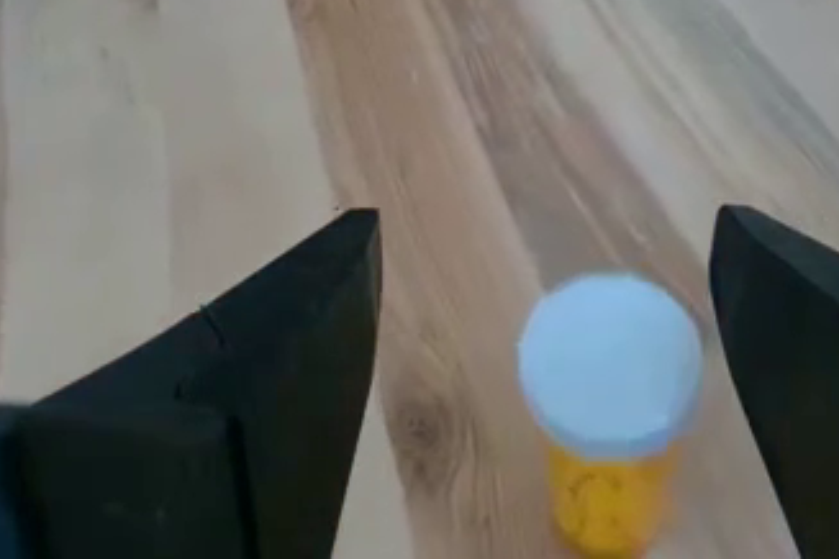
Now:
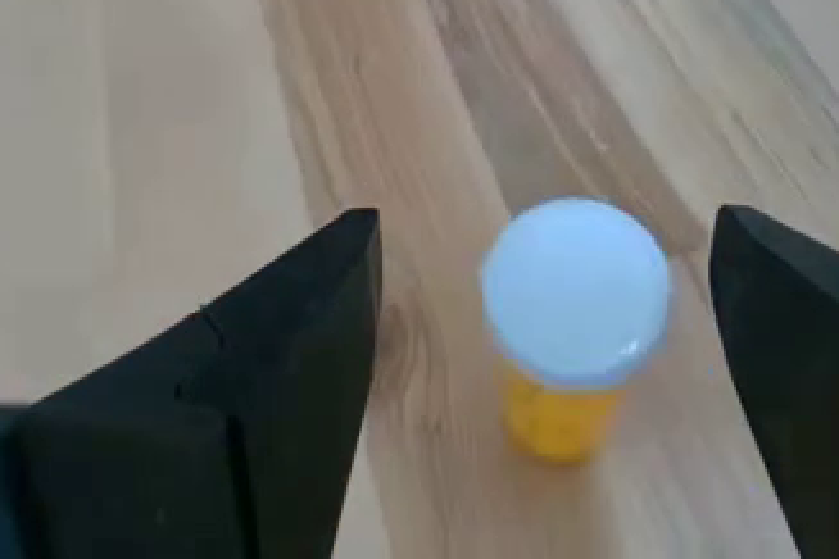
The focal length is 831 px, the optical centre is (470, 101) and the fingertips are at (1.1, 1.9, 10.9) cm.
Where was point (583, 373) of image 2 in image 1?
[616, 437]
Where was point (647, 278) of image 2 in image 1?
[676, 341]
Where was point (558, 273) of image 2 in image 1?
[589, 338]
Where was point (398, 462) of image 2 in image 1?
[447, 557]
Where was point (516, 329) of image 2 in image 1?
[550, 395]
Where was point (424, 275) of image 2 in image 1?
[468, 367]
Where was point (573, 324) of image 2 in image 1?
[606, 389]
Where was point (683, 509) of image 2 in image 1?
out of view
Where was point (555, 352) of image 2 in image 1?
[586, 417]
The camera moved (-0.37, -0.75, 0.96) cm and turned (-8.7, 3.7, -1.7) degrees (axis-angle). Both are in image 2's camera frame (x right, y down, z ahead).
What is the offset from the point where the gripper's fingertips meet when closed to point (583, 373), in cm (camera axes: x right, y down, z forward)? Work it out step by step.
In image 1: (616, 437)
Lens distortion: small
Corrected for the turn = (616, 437) rotated by (8.7, -3.7, 1.7) degrees = (548, 299)
Parallax in y = 299 − 373 = -74 px
Pixels from centre = 299 − 101 = 198 px
Depth = (focal length × move down − pixels from centre × move ahead) / parallax = (831 × (-0.75) − 198 × 0.96) / (-74) = (-623.25 − 190.08) / (-74) = -813.33 / (-74) = 11.0 cm
Right of the camera = (x − centre x) × depth / focal length = (583 − 470) × 11.0 / 831 = 1.5 cm
Down from the camera = (y − centre y) × depth / focal length = (373 − 101) × 11.0 / 831 = 3.6 cm
From the fingertips = (right, down, depth) − fingertips = (1.5, 3.6, 11.0) − (1.1, 1.9, 10.9) = (0.4, 1.7, 0.1) cm
Would closing now pinch that exact spot? maybe
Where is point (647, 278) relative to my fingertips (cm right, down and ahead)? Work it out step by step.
In image 1: (676, 341)
Lens distortion: small
Corrected for the turn = (676, 341) rotated by (8.7, -3.7, 1.7) degrees = (609, 212)
Parallax in y = 212 − 278 = -66 px
Pixels from centre = 212 − 101 = 111 px
Depth = (focal length × move down − pixels from centre × move ahead) / parallax = (831 × (-0.75) − 111 × 0.96) / (-66) = (-623.25 − 106.56) / (-66) = -729.81 / (-66) = 11.1 cm
Right of the camera = (x − centre x) × depth / focal length = (647 − 470) × 11.1 / 831 = 2.4 cm
Down from the camera = (y − centre y) × depth / focal length = (278 − 101) × 11.1 / 831 = 2.4 cm
From the fingertips = (right, down, depth) − fingertips = (2.4, 2.4, 11.1) − (1.1, 1.9, 10.9) = (1.3, 0.5, 0.2) cm
Would closing now pinch that exact spot? yes
